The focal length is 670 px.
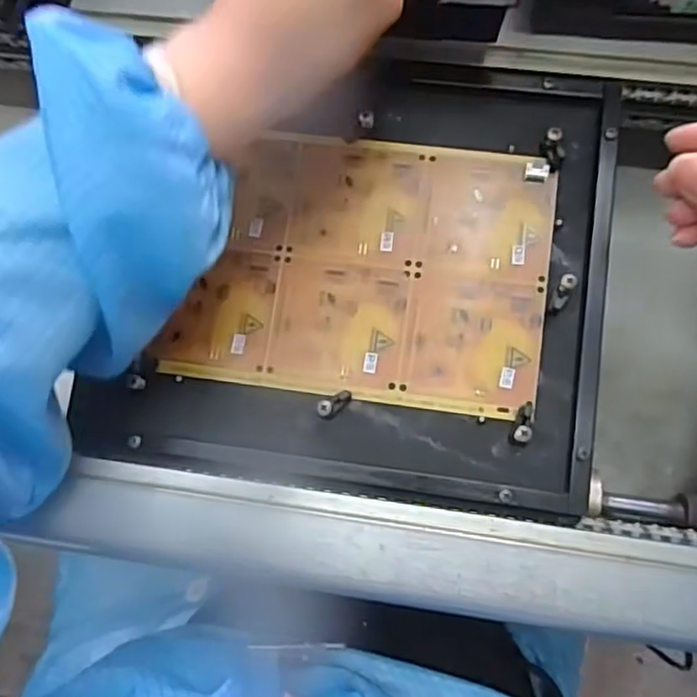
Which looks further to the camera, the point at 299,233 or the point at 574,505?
the point at 299,233

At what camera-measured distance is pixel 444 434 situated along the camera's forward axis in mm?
344

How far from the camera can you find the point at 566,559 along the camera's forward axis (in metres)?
0.321

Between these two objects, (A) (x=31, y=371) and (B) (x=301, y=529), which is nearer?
(A) (x=31, y=371)

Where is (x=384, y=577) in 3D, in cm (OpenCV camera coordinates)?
(1.7, 11.1, 32.4)

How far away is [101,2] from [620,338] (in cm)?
39.4

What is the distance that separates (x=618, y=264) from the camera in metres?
0.449

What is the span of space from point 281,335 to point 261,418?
0.149ft

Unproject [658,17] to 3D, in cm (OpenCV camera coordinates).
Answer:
(15.8, -16.9, 34.0)

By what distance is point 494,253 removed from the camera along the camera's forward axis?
1.167ft

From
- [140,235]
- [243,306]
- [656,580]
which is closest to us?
[140,235]

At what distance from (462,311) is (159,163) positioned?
0.176 m

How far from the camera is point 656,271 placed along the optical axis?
44.7cm

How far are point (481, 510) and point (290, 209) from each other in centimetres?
19.0

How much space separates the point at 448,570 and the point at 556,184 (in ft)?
0.688

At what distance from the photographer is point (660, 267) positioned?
1.463 ft

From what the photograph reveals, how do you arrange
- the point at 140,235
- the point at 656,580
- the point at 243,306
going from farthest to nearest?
1. the point at 243,306
2. the point at 656,580
3. the point at 140,235

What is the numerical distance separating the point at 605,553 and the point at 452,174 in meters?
0.210

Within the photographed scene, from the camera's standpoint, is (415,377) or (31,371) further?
(415,377)

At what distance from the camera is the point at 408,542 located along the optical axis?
0.329 meters

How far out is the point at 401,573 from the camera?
12.81 inches

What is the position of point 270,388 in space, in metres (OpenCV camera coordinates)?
(-0.041, 0.021, 0.354)

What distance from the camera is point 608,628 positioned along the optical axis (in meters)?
0.314
